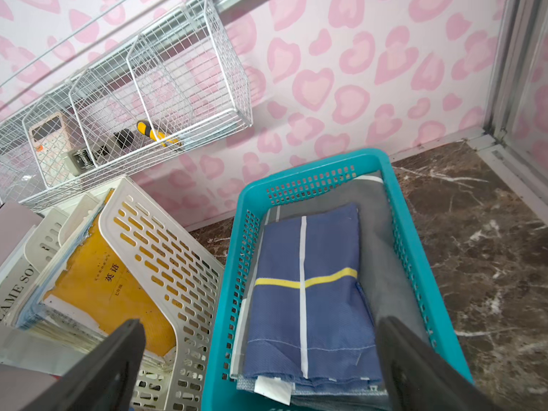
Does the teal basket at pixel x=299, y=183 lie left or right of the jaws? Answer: Right
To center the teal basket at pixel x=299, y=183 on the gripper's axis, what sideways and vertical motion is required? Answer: 7.7 centimeters to the right, 9.9 centimeters down
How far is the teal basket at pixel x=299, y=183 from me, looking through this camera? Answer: Approx. 45.6 centimeters
